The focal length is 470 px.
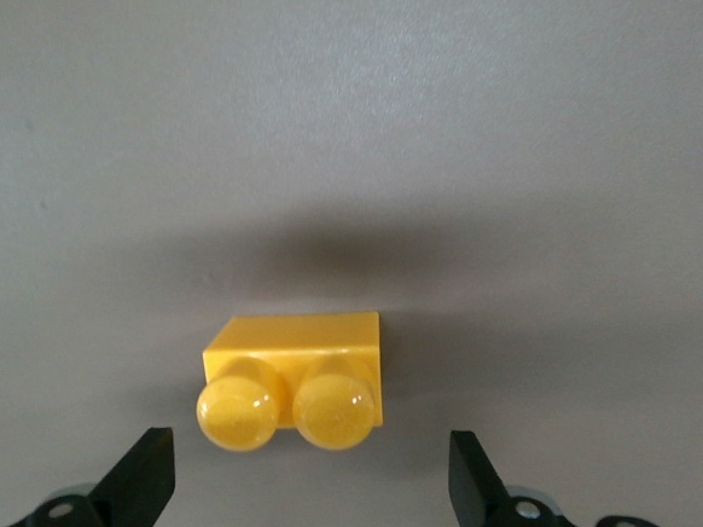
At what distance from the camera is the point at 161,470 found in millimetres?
139

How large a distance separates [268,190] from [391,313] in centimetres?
7.0

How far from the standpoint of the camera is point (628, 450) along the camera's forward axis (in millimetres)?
203

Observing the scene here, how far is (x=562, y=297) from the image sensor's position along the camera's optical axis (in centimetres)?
19.0

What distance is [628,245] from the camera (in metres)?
0.184

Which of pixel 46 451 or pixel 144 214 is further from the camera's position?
pixel 46 451

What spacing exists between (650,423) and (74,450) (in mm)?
256

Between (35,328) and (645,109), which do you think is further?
(35,328)

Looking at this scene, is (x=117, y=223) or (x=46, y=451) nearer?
(x=117, y=223)

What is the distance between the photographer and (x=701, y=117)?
0.569 ft

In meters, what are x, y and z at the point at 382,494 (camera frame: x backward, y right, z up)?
(-0.212, 0.014, -0.105)

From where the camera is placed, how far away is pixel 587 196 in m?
0.181

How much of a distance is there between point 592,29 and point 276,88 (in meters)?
0.117

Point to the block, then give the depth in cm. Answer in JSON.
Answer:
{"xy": [292, 377], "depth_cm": 15.9}

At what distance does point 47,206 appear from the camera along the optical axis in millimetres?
188

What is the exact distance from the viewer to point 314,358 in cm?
15.7

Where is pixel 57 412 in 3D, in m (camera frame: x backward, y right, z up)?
(-0.208, -0.133, -0.068)

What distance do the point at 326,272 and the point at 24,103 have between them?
0.445 feet
